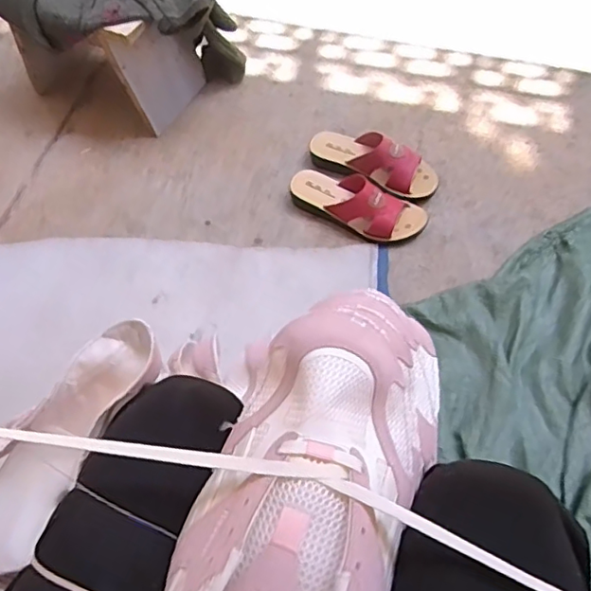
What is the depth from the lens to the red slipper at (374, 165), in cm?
98.5
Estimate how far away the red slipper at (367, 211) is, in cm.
93.8
